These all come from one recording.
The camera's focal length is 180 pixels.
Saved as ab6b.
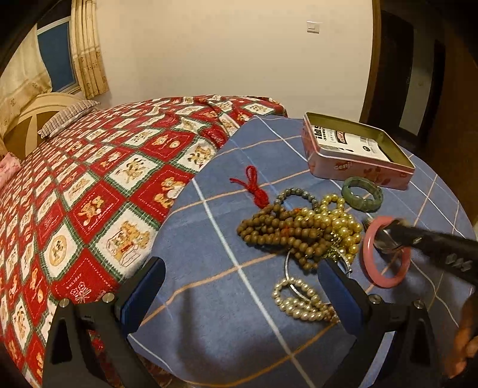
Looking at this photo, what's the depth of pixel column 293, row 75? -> 109.1 centimetres.
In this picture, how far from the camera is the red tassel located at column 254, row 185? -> 22.4 centimetres.
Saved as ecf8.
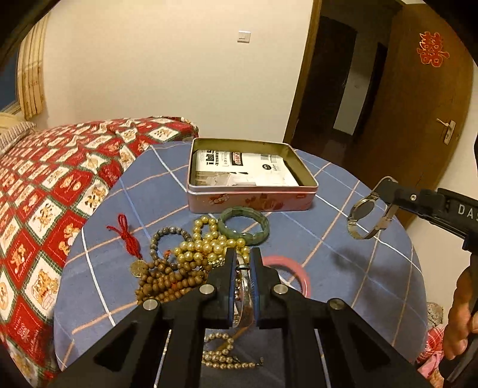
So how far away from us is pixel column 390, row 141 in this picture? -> 100.4 centimetres.
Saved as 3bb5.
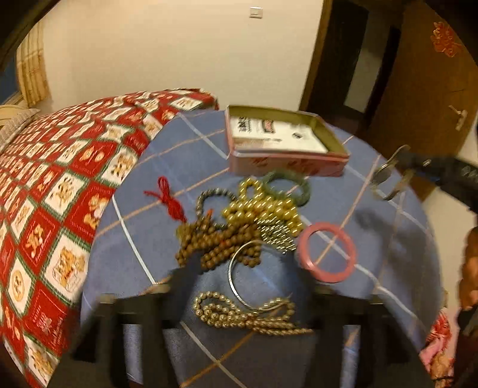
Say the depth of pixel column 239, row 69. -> 109.7 centimetres.
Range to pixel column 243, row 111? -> 32.7 centimetres.
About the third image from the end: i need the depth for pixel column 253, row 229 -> 18.1 centimetres.
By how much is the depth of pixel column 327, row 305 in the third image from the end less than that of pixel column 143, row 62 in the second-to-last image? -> 88.6 centimetres.
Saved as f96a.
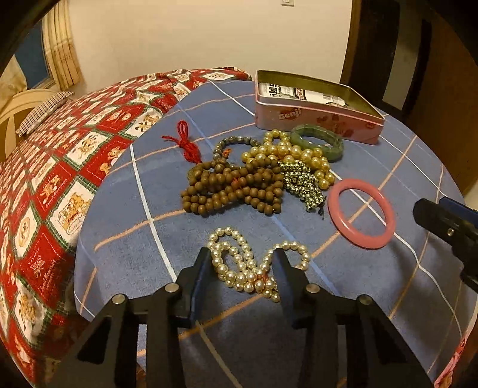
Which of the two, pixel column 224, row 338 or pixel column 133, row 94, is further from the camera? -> Pixel column 133, row 94.
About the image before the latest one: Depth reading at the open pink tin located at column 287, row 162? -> 25.3 centimetres.
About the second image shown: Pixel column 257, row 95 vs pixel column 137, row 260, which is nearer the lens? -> Pixel column 137, row 260.
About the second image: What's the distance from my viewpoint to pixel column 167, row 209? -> 25.5 centimetres.
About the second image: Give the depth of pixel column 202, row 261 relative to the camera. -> 19.3 centimetres.
